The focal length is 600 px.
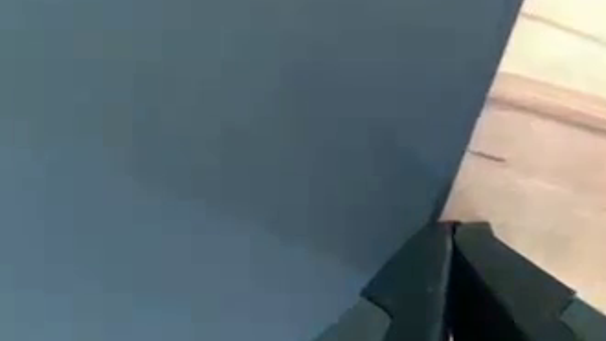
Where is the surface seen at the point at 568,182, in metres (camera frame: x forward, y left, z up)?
(0.104, -0.049, -0.002)

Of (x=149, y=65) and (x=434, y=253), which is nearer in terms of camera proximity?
(x=434, y=253)

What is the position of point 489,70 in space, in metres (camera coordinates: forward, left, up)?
(0.101, -0.033, 0.018)

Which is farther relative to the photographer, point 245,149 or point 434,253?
point 245,149

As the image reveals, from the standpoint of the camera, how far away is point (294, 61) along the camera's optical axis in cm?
10.4

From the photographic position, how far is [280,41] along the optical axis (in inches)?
4.07

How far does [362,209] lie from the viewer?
107 mm

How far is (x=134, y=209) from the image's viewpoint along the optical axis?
4.50 inches

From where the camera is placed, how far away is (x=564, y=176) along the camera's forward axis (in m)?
0.103

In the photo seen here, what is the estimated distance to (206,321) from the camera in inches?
4.59

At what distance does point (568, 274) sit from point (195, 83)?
0.077m

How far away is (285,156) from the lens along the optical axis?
0.107 meters

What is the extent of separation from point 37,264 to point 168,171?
3.1 cm

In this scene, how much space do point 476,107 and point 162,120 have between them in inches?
2.19

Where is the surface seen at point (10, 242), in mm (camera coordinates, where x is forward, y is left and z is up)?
(120, 53, -13)

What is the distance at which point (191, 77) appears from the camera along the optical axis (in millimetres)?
108

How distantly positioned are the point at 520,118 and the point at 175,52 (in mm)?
62

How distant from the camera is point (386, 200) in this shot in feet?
0.350

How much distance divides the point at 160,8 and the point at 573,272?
8.9cm
